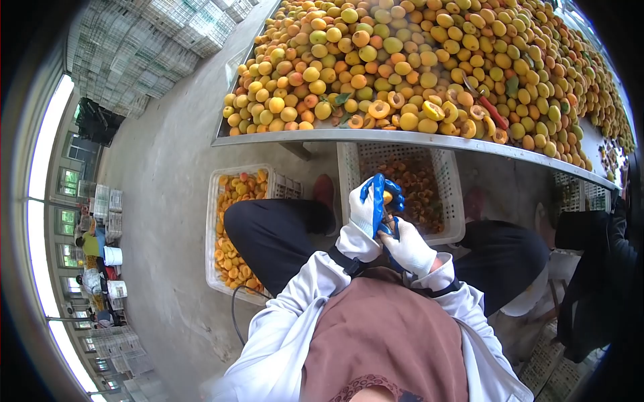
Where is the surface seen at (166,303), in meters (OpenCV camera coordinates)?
(-1.456, 0.915, 1.211)

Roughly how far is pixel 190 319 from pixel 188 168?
116.2cm

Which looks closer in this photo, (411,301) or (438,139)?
(411,301)

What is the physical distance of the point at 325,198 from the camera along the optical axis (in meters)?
0.847

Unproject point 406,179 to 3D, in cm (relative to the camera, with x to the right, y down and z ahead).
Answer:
(30.2, -8.4, 76.7)

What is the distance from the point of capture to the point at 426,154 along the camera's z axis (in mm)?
776

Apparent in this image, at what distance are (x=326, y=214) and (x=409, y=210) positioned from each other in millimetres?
299

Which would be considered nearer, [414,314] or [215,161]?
[414,314]

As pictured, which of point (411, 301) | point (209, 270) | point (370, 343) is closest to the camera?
point (370, 343)

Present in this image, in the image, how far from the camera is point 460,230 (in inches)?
19.24

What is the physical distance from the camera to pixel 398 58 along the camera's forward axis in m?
0.388

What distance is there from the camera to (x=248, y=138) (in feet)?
1.738

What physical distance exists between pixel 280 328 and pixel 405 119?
1.529 ft

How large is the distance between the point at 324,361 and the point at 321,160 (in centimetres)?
85.5

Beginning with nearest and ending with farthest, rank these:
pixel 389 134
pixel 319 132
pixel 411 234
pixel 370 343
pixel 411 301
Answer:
pixel 370 343
pixel 411 301
pixel 411 234
pixel 389 134
pixel 319 132

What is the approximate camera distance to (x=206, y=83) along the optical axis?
4.413 feet

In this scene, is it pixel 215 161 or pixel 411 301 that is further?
pixel 215 161

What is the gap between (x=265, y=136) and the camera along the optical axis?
507mm

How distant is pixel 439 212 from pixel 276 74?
28.30 inches

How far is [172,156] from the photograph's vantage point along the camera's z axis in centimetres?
139.3

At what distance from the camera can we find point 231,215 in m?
0.444

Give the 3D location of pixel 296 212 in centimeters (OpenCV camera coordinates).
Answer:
(-9.5, 3.3, 57.0)

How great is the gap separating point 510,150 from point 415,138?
235 mm
